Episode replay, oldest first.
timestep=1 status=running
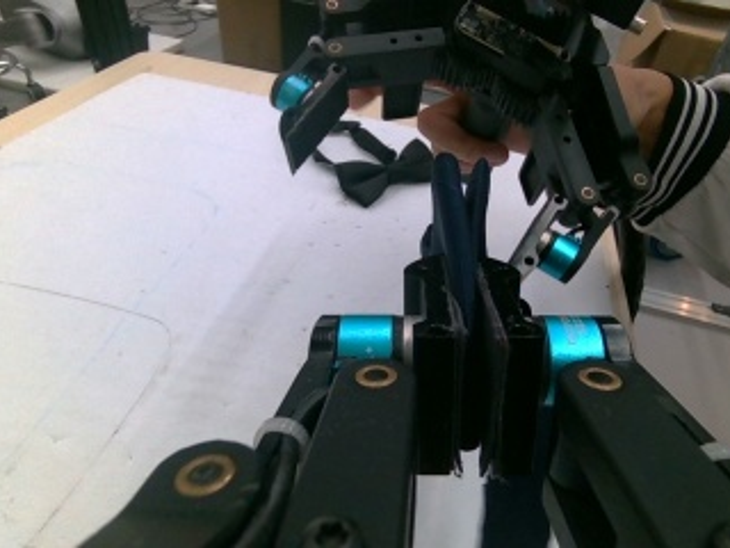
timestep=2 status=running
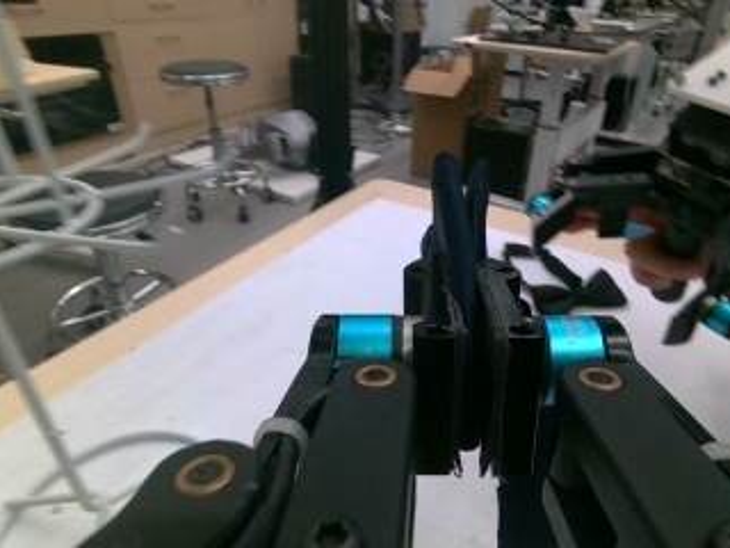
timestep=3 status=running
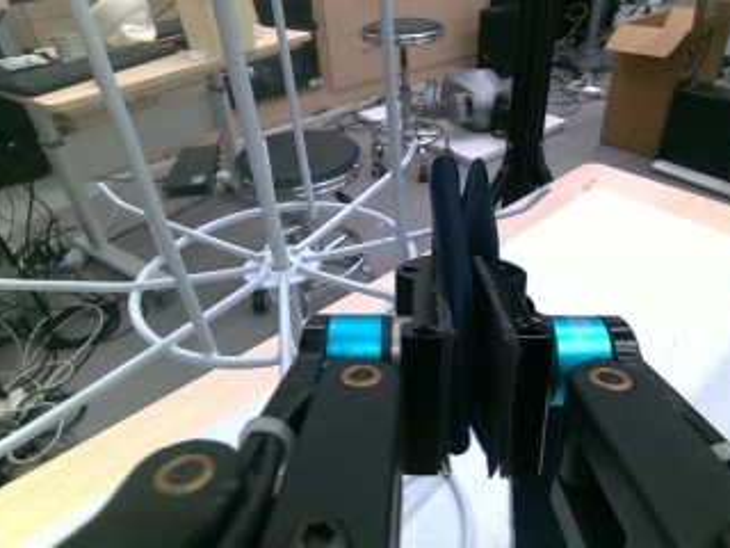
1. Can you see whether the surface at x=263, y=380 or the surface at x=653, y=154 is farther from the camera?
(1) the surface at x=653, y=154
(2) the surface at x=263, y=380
(1) the surface at x=653, y=154
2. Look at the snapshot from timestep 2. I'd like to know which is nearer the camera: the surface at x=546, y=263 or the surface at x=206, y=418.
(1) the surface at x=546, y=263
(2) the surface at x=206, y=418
(2) the surface at x=206, y=418
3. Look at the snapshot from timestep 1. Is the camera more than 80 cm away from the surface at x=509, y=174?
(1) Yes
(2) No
(2) No
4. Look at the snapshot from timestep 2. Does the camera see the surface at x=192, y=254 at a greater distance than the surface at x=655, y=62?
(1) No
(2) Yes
(1) No
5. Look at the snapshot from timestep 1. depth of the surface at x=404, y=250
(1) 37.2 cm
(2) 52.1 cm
(1) 37.2 cm
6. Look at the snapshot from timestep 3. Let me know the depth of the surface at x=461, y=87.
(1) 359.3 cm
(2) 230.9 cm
(2) 230.9 cm
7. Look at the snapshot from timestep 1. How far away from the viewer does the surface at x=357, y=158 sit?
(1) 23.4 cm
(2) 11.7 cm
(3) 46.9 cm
(3) 46.9 cm
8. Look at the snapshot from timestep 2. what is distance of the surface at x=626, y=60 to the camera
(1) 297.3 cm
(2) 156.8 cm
(1) 297.3 cm
